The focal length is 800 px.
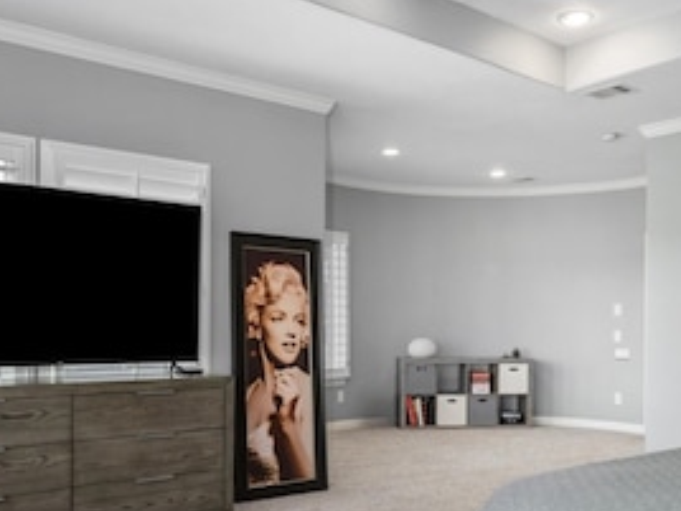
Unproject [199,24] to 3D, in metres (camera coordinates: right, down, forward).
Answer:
(-0.74, -1.20, 4.40)

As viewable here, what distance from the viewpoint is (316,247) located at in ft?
18.3

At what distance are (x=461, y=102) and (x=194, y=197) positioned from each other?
2031 millimetres

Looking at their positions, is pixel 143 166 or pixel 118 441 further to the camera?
pixel 143 166

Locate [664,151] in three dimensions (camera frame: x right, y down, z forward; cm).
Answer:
(254, -80, 626)

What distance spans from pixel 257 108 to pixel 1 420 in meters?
2.65

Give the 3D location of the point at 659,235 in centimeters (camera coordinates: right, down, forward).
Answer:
(251, -15, 622)

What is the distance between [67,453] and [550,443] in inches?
196

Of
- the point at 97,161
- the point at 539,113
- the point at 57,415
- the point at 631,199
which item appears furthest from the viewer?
the point at 631,199

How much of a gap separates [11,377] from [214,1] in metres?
2.20

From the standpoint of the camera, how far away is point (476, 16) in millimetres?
4847

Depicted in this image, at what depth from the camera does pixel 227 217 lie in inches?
206

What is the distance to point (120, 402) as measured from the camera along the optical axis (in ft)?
13.6

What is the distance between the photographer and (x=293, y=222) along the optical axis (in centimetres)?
557

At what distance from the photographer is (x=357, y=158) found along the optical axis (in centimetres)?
778

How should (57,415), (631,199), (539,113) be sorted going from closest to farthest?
(57,415) < (539,113) < (631,199)

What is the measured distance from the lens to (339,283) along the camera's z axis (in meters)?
8.63

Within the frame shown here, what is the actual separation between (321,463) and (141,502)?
5.09 feet

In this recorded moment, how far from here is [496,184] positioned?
9230 millimetres

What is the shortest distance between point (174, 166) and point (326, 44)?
1177 millimetres

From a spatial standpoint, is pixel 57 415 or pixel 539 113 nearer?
pixel 57 415

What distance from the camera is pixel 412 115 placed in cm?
614

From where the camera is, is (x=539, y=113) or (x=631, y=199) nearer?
(x=539, y=113)
